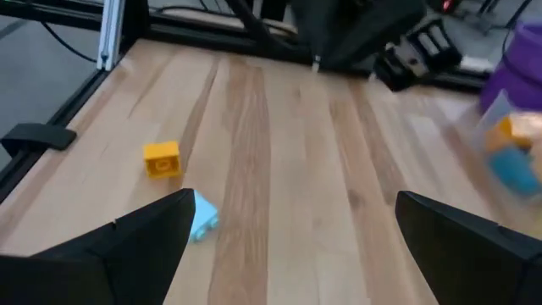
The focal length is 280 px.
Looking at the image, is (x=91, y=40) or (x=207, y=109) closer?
(x=207, y=109)

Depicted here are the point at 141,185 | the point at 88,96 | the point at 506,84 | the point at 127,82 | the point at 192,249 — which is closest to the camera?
the point at 192,249

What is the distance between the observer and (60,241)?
22.0 cm

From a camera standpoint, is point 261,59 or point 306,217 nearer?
point 306,217

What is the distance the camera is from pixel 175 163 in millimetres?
275

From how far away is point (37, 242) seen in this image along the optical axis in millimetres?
217

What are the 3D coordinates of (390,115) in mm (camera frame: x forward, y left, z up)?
(436, -190, 61)

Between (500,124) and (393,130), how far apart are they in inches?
5.13

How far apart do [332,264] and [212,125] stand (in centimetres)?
21.2

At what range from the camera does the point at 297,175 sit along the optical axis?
1.029ft

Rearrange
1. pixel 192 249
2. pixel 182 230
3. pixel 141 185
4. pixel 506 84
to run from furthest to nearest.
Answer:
pixel 506 84 > pixel 141 185 > pixel 192 249 > pixel 182 230

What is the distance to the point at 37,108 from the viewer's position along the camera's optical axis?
1.043 feet

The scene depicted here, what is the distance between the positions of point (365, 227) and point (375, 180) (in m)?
0.071

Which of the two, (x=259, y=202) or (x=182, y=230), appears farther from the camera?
(x=259, y=202)

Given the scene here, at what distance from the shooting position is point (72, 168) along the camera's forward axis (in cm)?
26.9

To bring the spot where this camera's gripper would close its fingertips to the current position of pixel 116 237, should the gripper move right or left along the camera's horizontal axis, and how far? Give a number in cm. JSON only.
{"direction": "left", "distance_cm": 4.8}

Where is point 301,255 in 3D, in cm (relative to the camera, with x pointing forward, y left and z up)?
(24.8, -2.7, -9.2)

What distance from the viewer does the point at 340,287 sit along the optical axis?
9.23 inches

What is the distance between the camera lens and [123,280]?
65 millimetres

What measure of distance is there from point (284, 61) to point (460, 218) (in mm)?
458

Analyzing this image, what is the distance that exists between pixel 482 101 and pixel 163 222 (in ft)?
1.942

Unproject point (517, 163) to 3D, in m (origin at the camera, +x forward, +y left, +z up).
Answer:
(0.344, -0.311, -0.013)

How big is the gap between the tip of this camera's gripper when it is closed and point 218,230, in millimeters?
162

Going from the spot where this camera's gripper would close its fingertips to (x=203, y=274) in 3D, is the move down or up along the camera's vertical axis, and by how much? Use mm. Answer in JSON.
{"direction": "down", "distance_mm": 79}

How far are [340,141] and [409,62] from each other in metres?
0.166

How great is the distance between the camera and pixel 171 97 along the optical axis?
0.373 meters

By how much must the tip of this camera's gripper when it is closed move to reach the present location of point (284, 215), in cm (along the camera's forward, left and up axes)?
(16.5, -0.3, -4.3)
